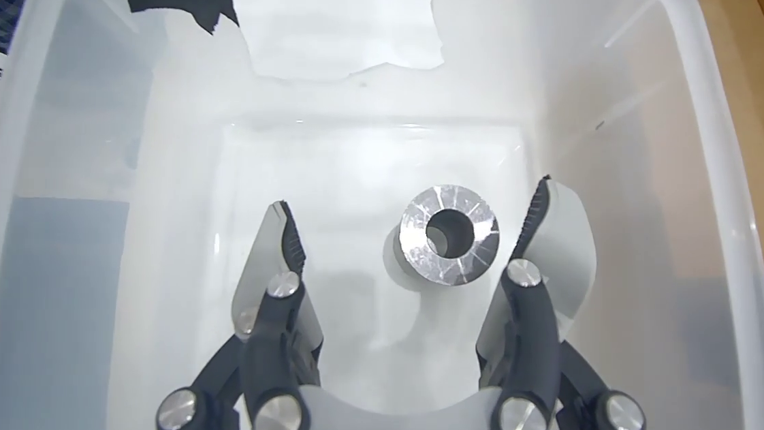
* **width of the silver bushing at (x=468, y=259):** 38 millimetres.
